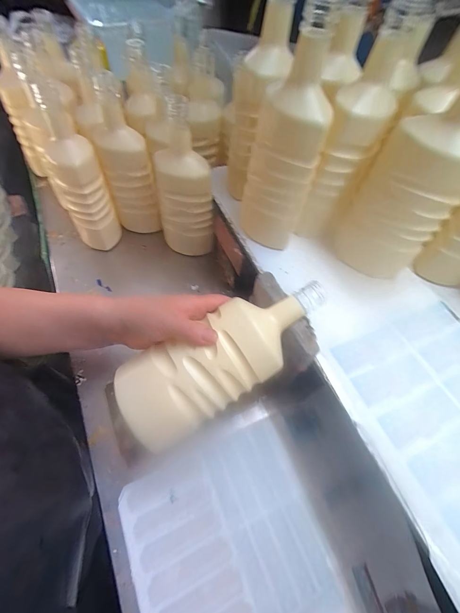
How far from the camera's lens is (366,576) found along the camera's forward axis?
1.063 feet

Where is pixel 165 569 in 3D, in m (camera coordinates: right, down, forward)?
(-0.073, 0.296, 0.316)

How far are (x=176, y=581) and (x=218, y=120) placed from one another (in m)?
0.693

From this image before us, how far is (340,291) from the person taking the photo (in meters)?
0.395

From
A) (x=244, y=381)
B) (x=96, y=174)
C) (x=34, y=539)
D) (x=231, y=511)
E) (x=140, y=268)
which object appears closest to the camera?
(x=34, y=539)

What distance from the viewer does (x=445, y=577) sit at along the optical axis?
0.758 feet

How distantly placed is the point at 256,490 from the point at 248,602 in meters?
0.103

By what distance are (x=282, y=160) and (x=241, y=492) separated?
41.3 centimetres

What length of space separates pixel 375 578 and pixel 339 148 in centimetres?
50.1

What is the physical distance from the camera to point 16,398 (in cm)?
28.5

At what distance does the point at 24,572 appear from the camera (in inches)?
7.79

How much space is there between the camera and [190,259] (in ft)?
1.860

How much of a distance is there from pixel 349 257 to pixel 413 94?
0.216 meters

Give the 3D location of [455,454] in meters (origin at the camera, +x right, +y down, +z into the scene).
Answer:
(0.229, 0.150, 0.284)

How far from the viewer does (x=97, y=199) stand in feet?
1.466

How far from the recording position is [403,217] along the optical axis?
337 millimetres

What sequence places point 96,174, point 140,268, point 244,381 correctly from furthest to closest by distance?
point 140,268 → point 96,174 → point 244,381

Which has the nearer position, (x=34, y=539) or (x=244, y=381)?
(x=34, y=539)

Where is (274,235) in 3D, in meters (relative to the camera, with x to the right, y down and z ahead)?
(0.064, -0.103, 0.409)

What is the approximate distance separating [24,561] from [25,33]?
63.9 cm

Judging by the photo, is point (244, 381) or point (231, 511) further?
point (231, 511)

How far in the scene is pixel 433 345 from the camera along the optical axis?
357 millimetres

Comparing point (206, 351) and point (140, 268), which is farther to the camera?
point (140, 268)
